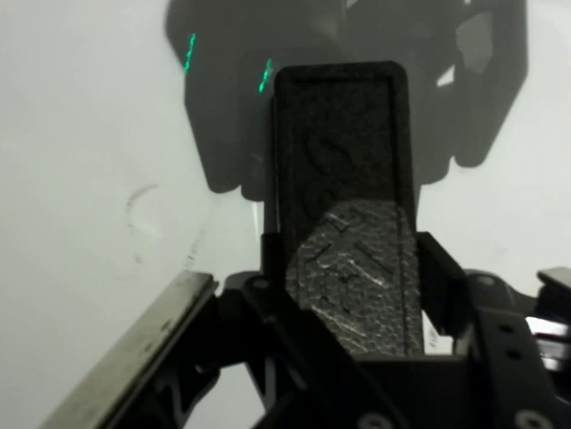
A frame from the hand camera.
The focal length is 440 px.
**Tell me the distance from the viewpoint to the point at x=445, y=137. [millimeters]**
192 mm

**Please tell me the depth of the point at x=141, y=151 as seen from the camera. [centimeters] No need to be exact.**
18 cm

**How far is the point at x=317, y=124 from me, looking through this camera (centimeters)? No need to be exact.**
15 cm

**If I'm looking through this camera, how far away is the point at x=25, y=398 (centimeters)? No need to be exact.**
17 cm

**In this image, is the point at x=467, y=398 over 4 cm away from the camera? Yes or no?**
Yes

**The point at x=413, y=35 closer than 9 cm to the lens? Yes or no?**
No

